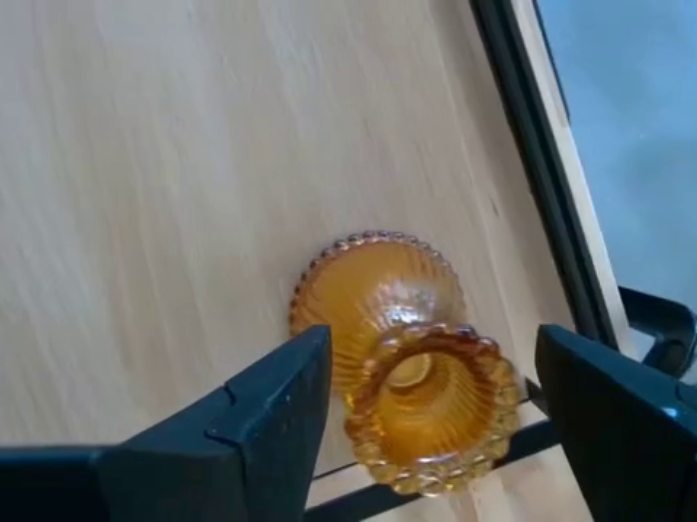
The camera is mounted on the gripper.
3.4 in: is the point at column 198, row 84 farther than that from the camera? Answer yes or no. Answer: yes
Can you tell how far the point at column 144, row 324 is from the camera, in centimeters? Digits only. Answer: 17.7
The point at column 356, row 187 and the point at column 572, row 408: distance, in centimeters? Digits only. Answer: 11.5
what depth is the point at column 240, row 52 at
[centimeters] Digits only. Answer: 17.1
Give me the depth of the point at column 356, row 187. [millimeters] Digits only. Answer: 178
